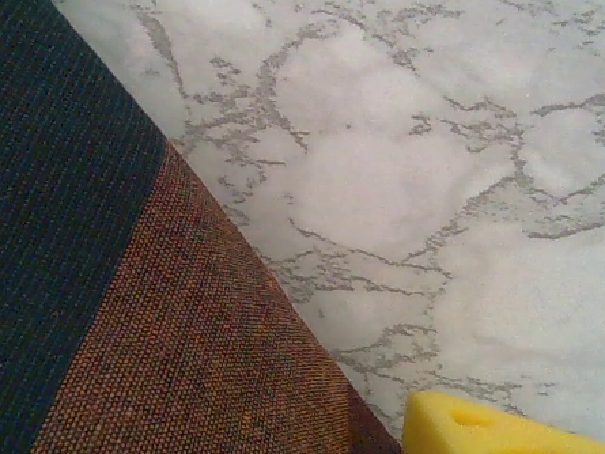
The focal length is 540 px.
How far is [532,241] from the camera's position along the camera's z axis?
0.106 m

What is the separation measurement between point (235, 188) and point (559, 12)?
68mm

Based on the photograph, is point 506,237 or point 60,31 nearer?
point 60,31

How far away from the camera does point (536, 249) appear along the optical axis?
0.106 metres

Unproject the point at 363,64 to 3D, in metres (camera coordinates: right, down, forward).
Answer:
(0.011, -0.029, 0.096)

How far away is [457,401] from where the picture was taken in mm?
85

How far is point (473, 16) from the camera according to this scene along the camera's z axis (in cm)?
9.7

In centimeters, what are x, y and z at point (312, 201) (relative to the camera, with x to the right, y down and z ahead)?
(0.2, -0.5, 10.0)

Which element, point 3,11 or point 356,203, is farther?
point 356,203

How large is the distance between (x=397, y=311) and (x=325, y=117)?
40mm

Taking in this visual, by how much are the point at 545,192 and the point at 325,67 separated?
49mm

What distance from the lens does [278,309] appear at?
0.095 metres

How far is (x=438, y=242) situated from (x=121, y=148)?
60 mm

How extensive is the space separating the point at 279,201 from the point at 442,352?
45 mm

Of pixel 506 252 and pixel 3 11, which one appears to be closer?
pixel 3 11

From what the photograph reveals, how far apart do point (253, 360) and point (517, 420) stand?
1.59 inches

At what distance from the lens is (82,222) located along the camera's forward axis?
0.256 ft

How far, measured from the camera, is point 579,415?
0.373 feet

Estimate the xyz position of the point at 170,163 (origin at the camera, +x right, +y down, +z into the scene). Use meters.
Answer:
(-0.022, -0.011, 0.089)

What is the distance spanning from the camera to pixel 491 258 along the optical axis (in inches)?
4.16

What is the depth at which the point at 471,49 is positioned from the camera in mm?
98
